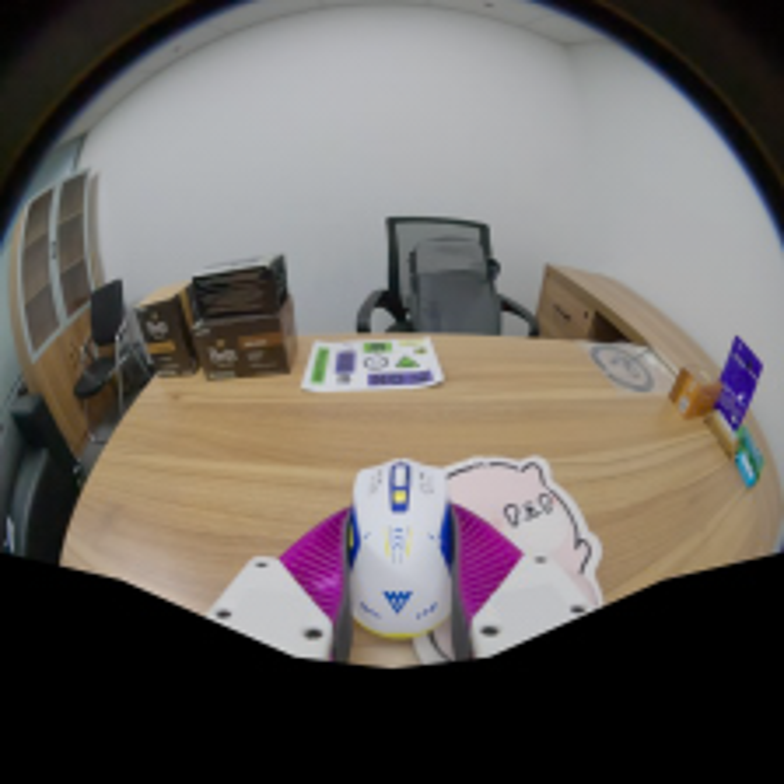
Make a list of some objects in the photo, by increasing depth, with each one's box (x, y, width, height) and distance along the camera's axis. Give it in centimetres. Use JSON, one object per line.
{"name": "pink cartoon mouse pad", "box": [413, 455, 189, 210], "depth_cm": 27.6}
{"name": "black box", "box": [192, 256, 95, 62], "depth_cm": 37.2}
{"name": "brown cardboard box", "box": [133, 284, 67, 90], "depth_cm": 37.9}
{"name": "brown cardboard box", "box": [192, 298, 106, 84], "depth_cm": 41.2}
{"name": "white sticker sheet", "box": [301, 336, 143, 56], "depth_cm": 48.1}
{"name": "black office chair", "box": [357, 217, 182, 119], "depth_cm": 104.2}
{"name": "wooden cabinet", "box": [536, 266, 90, 77], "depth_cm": 107.8}

